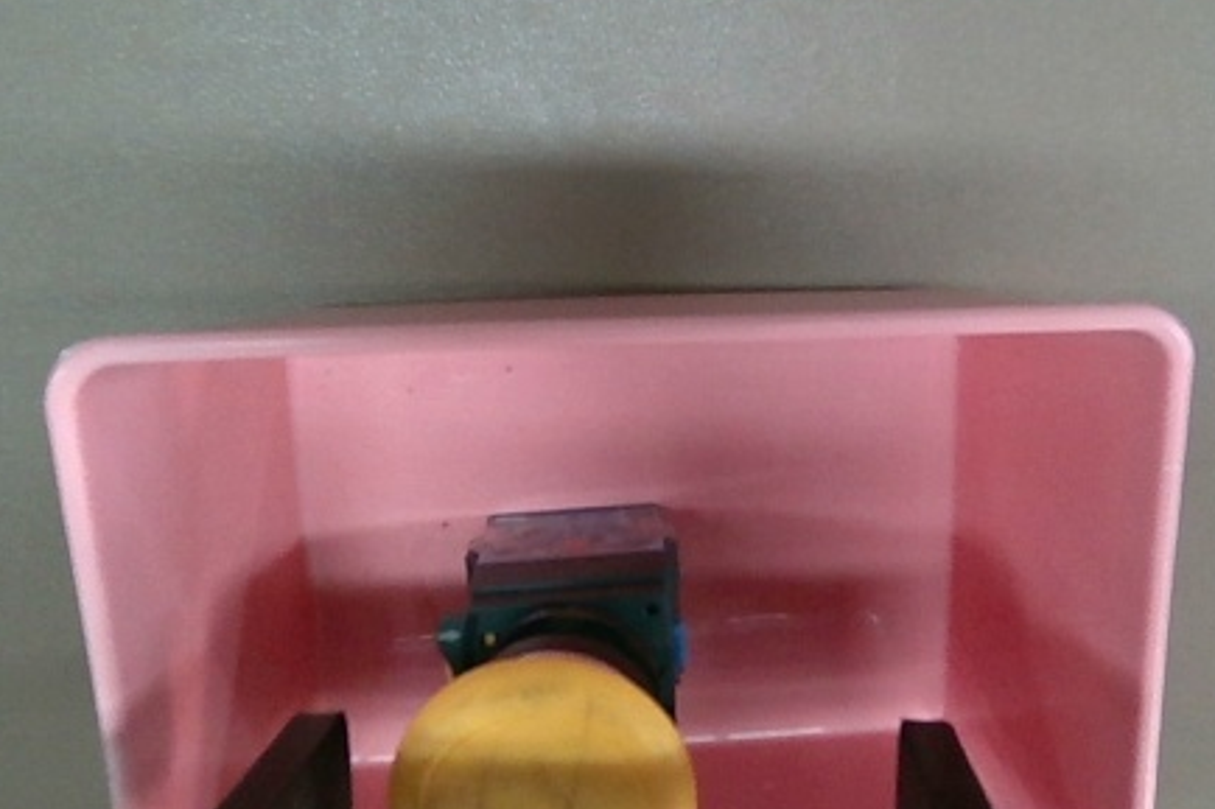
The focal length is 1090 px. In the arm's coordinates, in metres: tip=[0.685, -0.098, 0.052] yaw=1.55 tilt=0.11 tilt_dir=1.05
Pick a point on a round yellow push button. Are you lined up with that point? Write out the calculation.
Round yellow push button: at (547, 802)
Where the gripper would land: (633, 759)
Gap right in the picture: about -0.012 m
Gap up in the picture: about 0.012 m (measured in the arm's xy plane; from this camera angle, the point appears below the landing spot)
Picture right, in the arm's axes = (cos(yaw), sin(yaw)) = (cos(1.55), sin(1.55)) = (0.021, 1.000)
Picture up, in the arm's axes = (-sin(yaw), cos(yaw)) = (-1.000, 0.021)
Move = gap right * picture right + gap up * picture up = -0.012 * (0.021, 1.000) + 0.012 * (-1.000, 0.021) = (-0.012, -0.012) m
Goal = tip + move = (0.685, -0.098) + (-0.012, -0.012) = (0.673, -0.110) m
Distance to move = sqrt((-0.012)^2 + (-0.012)^2) = 0.017 m
Lined up (within 0.02 m)? 0.017 < 0.02, so yes
